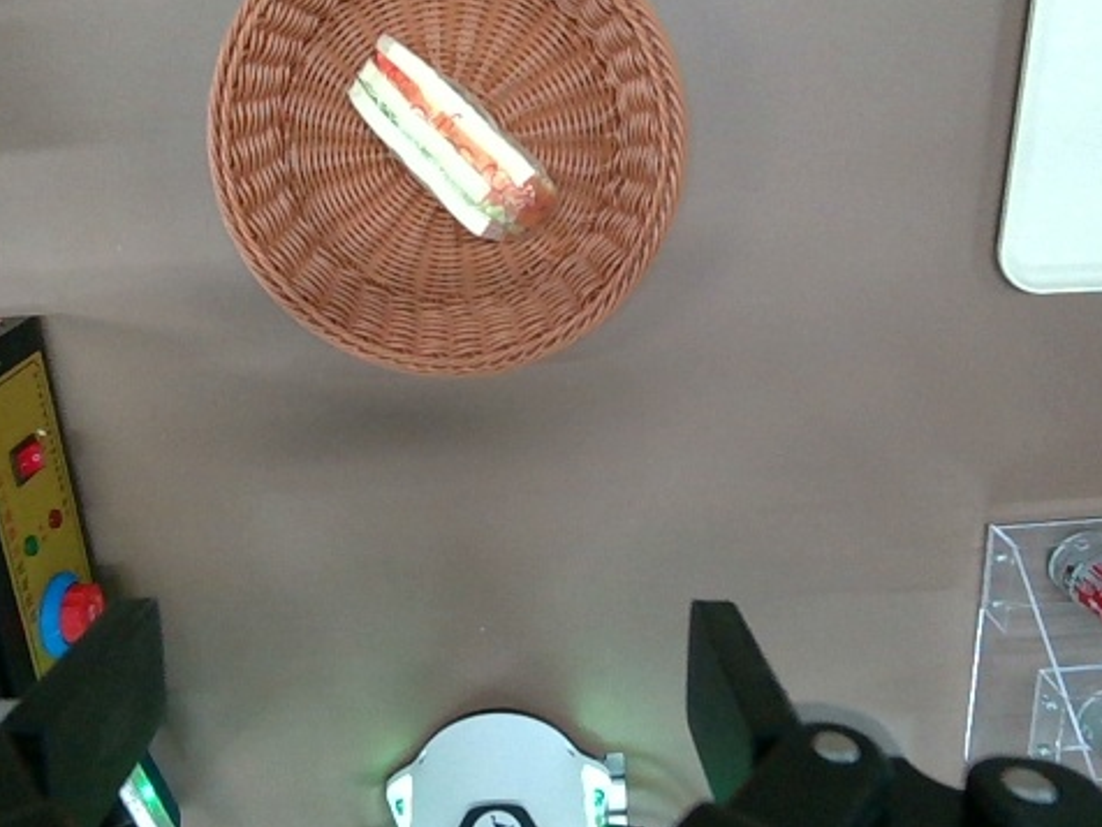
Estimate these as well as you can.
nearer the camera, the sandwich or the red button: the sandwich
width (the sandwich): 5 centimeters
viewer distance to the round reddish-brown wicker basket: 60 centimeters
